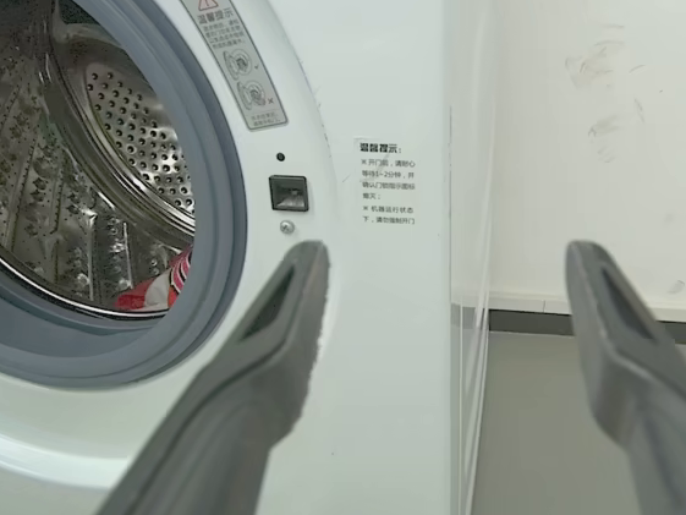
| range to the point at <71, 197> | 31.4 in |
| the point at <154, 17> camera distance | 13.5 in |
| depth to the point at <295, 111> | 13.5 in |
